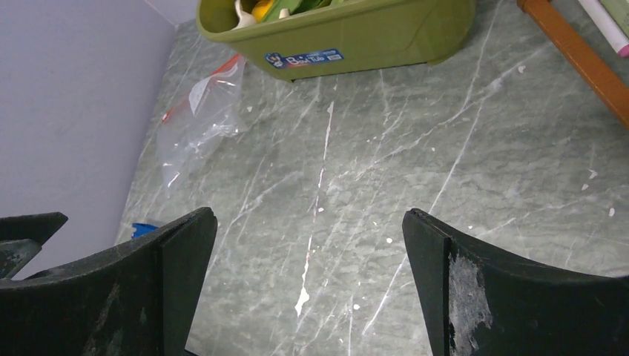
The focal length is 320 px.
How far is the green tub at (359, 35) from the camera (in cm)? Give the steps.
True span ~ 33.6 cm
Opposite edges: (211, 40), (463, 40)
Span in pixels = 463 - 211 = 252 px
Distance from the camera = focal length * true span / span in pixels = 320 * 33.6 / 252 = 42.7 cm
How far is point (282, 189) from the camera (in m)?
0.519
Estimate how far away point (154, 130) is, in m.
0.752
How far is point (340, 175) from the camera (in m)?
0.474
